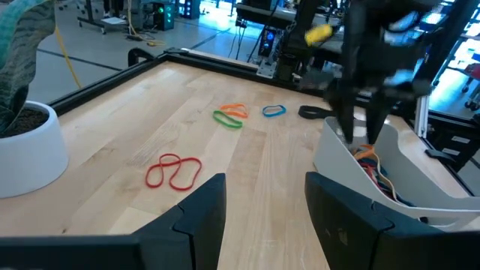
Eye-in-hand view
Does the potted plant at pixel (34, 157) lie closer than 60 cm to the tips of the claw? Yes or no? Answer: Yes
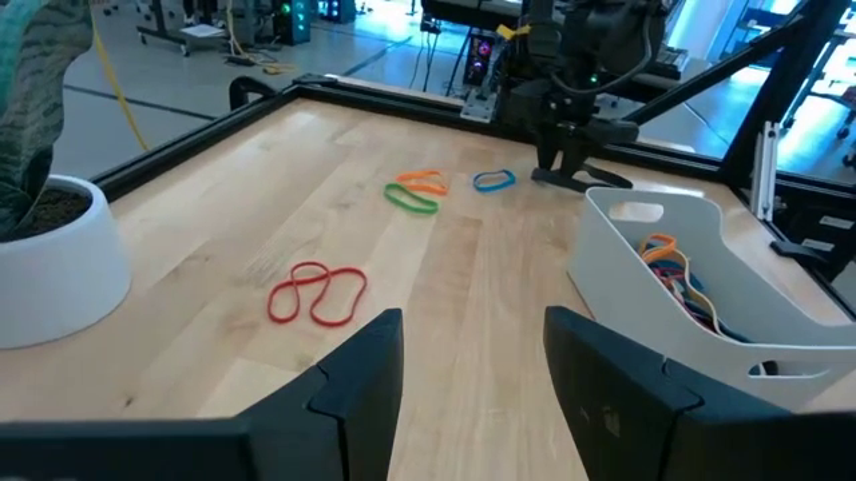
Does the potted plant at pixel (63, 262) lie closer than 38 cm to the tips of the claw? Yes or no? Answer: Yes
